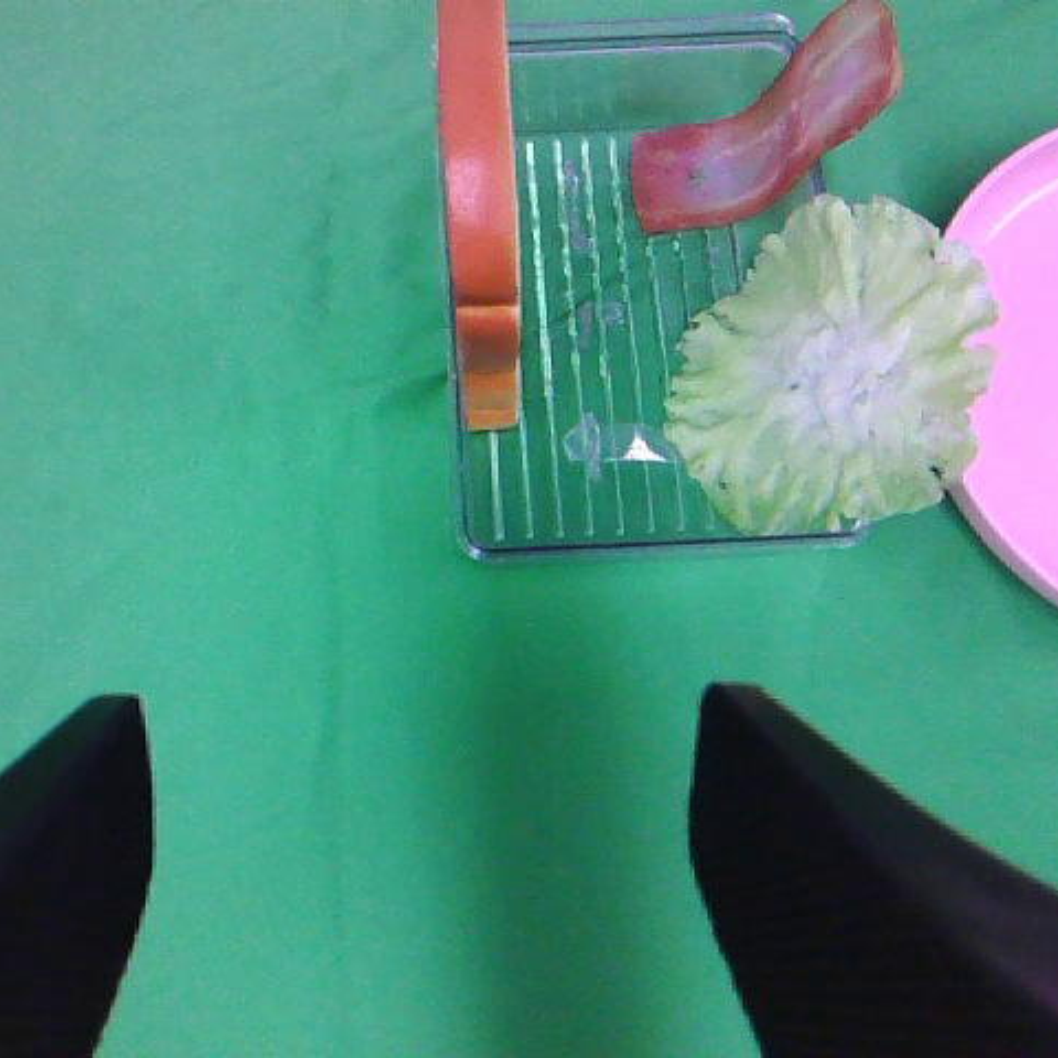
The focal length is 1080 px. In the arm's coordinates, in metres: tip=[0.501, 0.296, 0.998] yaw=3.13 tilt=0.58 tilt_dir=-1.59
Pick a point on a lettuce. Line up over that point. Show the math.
Lettuce: at (829, 364)
Spot straight below the gripper: (393, 736)
Offset right in the picture ~ 0.143 m
Offset up in the picture ~ 0.123 m
Picture right, in the arm's axes = (cos(yaw), sin(yaw)) = (cos(3.13), sin(3.13)) = (-1.000, 0.012)
Picture up, in the arm's axes = (-sin(yaw), cos(yaw)) = (-0.012, -1.000)
Move = offset right * picture right + offset up * picture up = 0.143 * (-1.000, 0.012) + 0.123 * (-0.012, -1.000) = (-0.144, -0.121) m
Goal = tip + move = (0.501, 0.296) + (-0.144, -0.121) = (0.357, 0.175) m
Distance to move = sqrt((-0.144)**2 + (-0.121)**2) = 0.188 m
Already lined up (within 0.02 m)? 0.188 >= 0.02, so no
